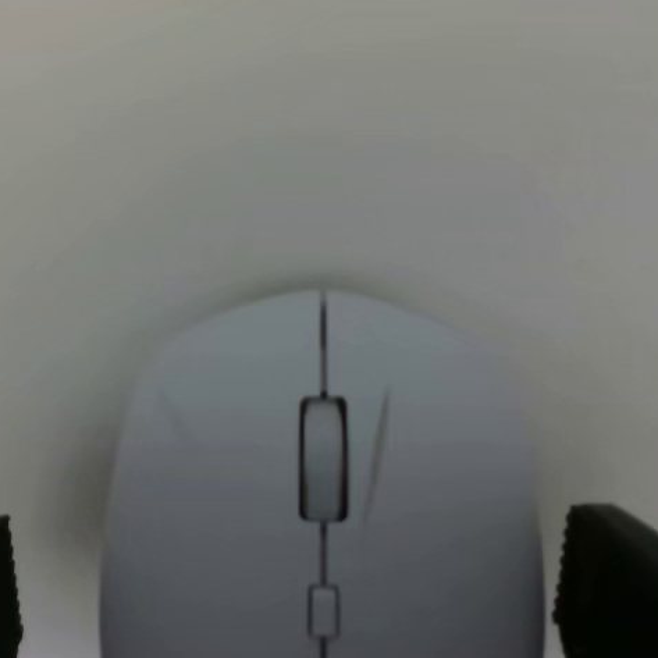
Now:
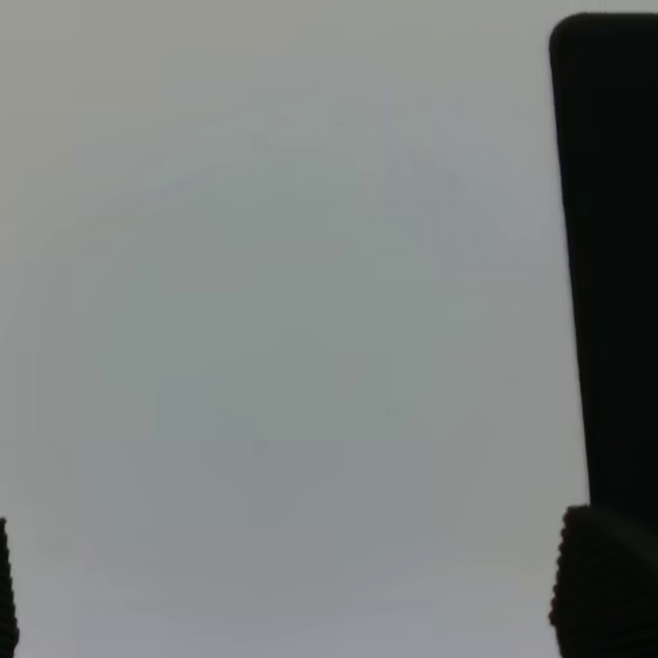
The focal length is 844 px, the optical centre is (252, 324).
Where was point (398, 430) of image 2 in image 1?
out of view
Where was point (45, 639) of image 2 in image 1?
out of view
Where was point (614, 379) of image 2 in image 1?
out of view
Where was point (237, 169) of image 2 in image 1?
[330, 162]
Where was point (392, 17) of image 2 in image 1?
out of view
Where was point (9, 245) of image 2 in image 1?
out of view
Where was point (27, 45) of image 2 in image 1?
out of view
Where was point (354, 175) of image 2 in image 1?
out of view
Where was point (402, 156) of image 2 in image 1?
out of view
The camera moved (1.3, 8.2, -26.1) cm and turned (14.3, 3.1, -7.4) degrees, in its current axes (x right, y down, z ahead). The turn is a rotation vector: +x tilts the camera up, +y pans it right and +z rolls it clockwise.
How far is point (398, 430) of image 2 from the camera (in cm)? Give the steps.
Same point in image 1: out of view, so can't triangulate
Estimated depth ≈ 37.6 cm
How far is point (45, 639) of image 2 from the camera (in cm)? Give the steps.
Same point in image 1: out of view, so can't triangulate
Estimated depth ≈ 35.5 cm
